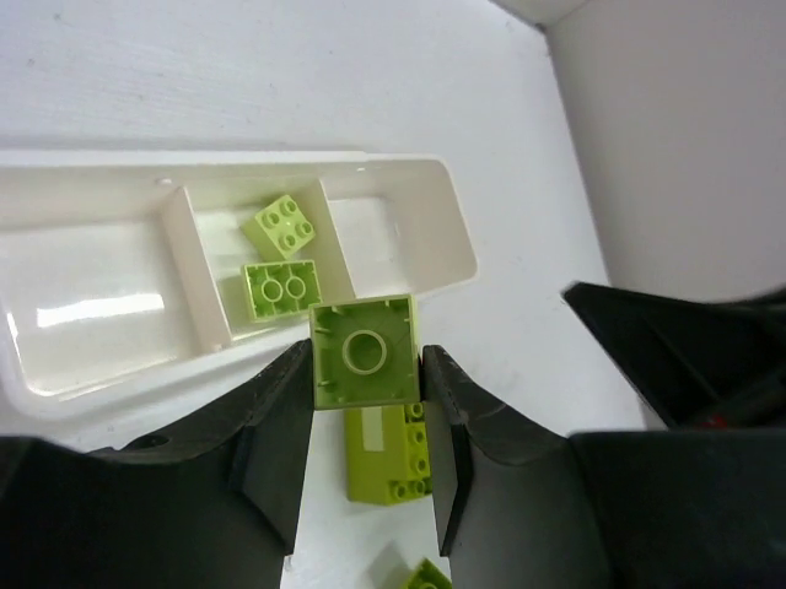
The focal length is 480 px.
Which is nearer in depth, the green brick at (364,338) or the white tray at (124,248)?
The green brick.

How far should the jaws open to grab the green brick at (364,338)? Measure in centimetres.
About 3.0 cm.

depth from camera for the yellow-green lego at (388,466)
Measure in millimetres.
About 284 mm.

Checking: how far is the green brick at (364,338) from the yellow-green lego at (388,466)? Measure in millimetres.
About 166 mm.

